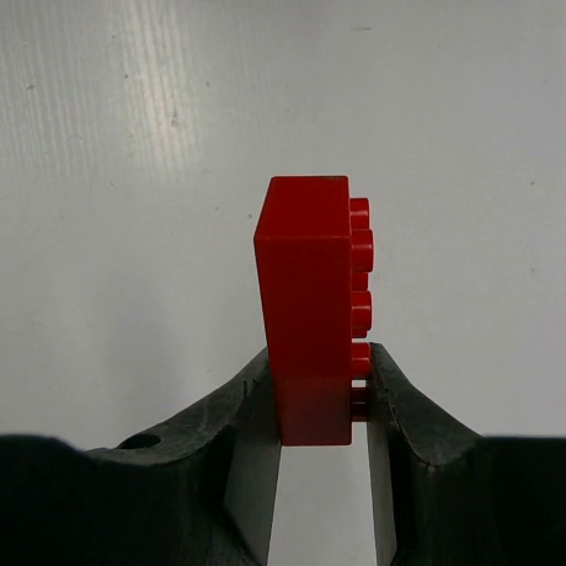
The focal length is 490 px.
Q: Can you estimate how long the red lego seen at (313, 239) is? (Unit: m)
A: It measures roughly 0.069 m.
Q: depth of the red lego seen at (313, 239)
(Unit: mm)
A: Approximately 94 mm.
